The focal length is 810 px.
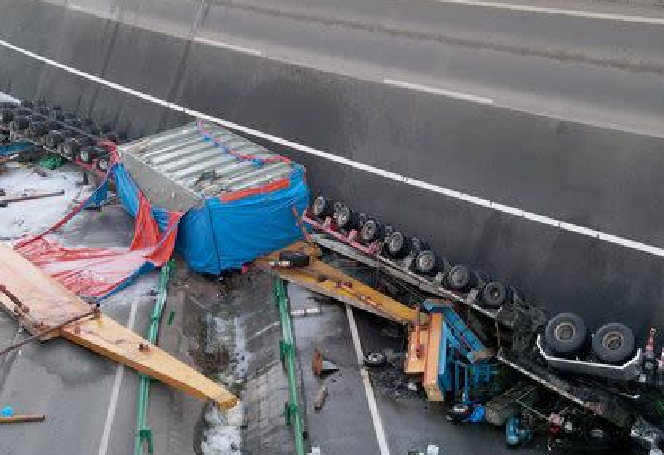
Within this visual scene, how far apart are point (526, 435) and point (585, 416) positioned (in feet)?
3.56

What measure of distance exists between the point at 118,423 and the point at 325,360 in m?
4.08

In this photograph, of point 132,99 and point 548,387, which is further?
point 132,99

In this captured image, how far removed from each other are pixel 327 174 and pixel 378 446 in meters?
8.76

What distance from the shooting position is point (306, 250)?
18946mm

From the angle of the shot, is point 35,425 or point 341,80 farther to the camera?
point 341,80

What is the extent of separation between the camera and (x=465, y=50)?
2077cm

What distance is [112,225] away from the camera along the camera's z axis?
2243cm

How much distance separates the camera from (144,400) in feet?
47.7

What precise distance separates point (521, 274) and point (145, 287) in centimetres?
860

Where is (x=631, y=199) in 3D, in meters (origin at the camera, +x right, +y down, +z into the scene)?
(6.10, -0.57, 16.11)

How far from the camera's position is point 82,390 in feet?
51.1

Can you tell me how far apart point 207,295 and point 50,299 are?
3.39 meters

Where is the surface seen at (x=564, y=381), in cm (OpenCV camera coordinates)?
(404, 267, 1390)

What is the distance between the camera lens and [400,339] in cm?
1691

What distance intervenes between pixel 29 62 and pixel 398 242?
2261cm

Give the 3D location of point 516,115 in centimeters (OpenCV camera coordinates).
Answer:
(434, -264, 1865)

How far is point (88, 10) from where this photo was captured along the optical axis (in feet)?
108

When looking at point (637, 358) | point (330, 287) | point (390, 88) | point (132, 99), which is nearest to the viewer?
point (637, 358)

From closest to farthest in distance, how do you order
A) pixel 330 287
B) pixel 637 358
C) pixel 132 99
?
pixel 637 358 → pixel 330 287 → pixel 132 99

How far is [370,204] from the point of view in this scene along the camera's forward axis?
19.7 metres

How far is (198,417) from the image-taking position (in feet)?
49.9

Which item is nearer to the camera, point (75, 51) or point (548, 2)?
point (548, 2)
